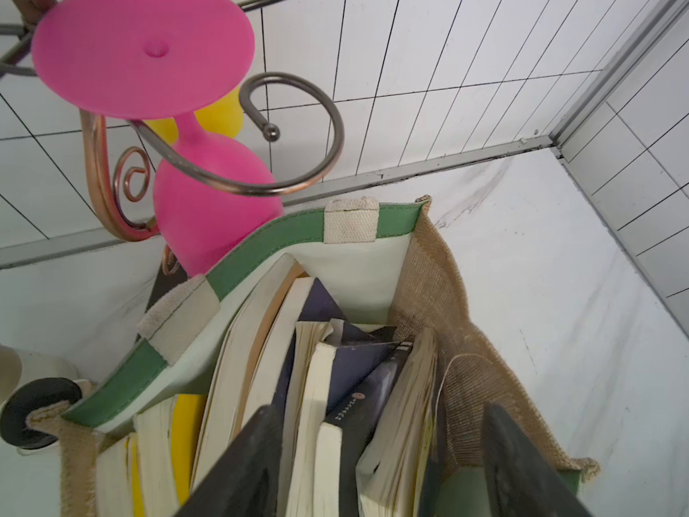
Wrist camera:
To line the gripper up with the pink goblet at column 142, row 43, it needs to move 9 centimetres to the left.
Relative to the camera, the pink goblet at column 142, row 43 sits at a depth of 13 centimetres.
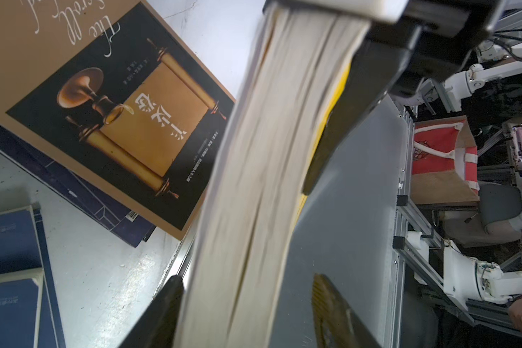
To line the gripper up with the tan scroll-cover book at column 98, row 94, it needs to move 11 centimetres to the left.
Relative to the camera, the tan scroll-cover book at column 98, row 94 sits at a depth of 18 centimetres.
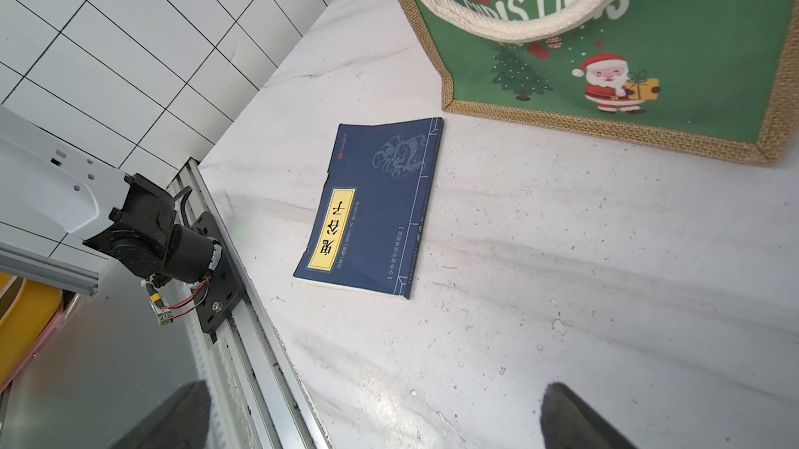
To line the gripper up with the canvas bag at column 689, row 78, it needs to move 19 centimetres to the right.
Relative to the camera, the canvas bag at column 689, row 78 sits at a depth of 20 centimetres.
